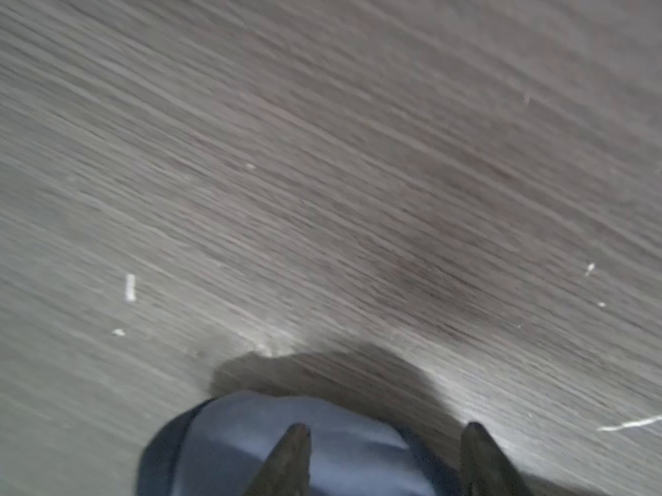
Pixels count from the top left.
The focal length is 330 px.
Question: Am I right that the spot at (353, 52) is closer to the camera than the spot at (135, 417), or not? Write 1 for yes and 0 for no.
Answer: 1

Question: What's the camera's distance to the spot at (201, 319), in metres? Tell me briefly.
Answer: 0.128 m, roughly.

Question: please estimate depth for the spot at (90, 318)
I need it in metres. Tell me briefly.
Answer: That's 0.137 m.

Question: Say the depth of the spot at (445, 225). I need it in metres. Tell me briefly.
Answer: The depth is 0.106 m.

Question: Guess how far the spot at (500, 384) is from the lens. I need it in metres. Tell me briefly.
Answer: I'd estimate 0.110 m.

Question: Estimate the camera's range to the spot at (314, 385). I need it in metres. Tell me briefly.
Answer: The camera is 0.123 m from the spot at (314, 385).

